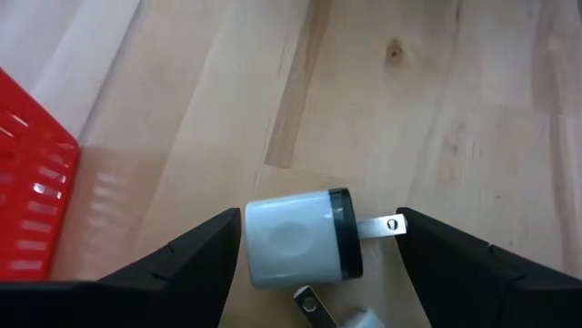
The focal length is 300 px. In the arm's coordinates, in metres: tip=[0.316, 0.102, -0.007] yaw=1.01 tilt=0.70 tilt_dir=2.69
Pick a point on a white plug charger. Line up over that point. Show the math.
White plug charger: pixel (296, 239)
Going straight down, the gripper lands at: (320, 218)
Offset right in the image ≈ -0.008 m
Offset up in the image ≈ -0.010 m
Image right, in the arm's axes = (cos(yaw), sin(yaw)) = (cos(1.01), sin(1.01)) = (0.532, 0.847)
Image up, in the arm's axes = (-sin(yaw), cos(yaw)) = (-0.847, 0.532)
Move = offset right · image right + offset up · image up = -0.008 · (0.532, 0.847) + (-0.010) · (-0.847, 0.532) = (0.004, -0.012) m
Target = tip + move = (0.316, 0.102) + (0.004, -0.012) = (0.320, 0.090) m
Length of the move = √(0.004² + (-0.012)²) = 0.013 m
Lined up to begin with (within 0.02 m)? 0.013 < 0.02, so yes
